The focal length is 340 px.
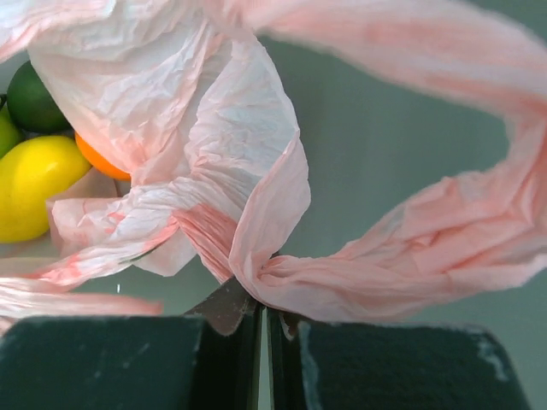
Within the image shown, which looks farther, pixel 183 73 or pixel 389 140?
pixel 389 140

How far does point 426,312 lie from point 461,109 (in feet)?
0.52

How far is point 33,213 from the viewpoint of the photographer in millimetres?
270

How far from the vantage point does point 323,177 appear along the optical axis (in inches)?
10.78

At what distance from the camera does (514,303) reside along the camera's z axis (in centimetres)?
24.4

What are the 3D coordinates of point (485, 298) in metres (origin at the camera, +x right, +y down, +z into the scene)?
(0.158, 0.068, 0.247)

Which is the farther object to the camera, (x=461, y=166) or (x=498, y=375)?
(x=461, y=166)

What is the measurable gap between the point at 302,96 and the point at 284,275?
0.678ft

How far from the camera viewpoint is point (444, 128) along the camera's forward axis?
25.6cm

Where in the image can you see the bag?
[375, 272]

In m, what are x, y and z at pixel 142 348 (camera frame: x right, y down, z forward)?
(-0.013, 0.014, 0.032)

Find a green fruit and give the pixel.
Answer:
(30,97)

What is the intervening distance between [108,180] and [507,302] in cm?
33.5

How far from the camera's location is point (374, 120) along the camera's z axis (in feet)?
0.88

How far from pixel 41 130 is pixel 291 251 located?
0.25 m

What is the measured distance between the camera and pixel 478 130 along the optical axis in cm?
25.1

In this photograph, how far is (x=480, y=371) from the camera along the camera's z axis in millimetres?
31

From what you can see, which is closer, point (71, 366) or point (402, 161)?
point (71, 366)

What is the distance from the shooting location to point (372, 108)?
0.877ft
